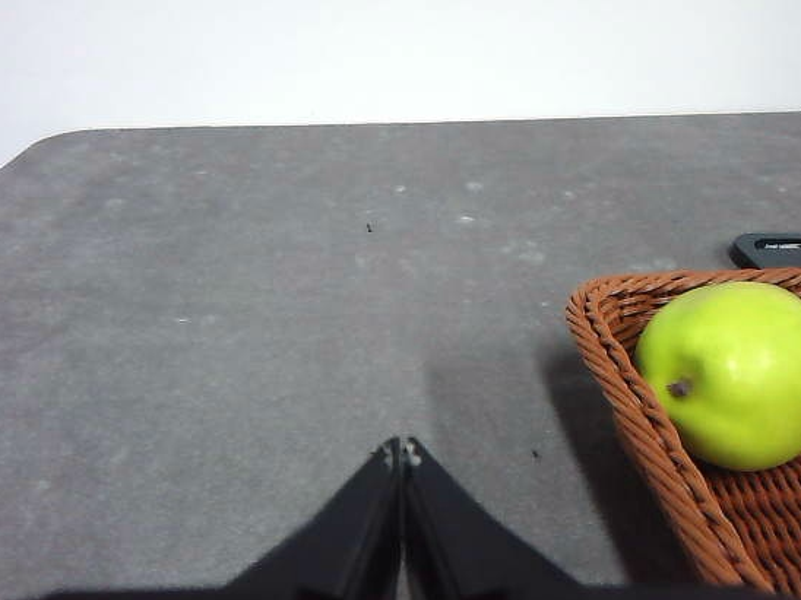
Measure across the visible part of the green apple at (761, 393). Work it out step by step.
Physical size ≈ 7.2 cm
Endpoints: (693, 289), (800, 453)
Size in pixels = √((800 − 693)² + (453 − 289)²) = 196 px
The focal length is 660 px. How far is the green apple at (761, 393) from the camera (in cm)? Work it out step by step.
Distance = focal length × physical size / size in pixels = 660 × 7.2 / 196 = 24.2 cm
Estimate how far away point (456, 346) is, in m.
0.380
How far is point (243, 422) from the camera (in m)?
0.326
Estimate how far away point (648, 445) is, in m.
0.217
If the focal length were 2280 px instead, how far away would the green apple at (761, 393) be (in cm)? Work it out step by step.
Distance = focal length × physical size / size in pixels = 2280 × 7.2 / 196 = 83.8 cm
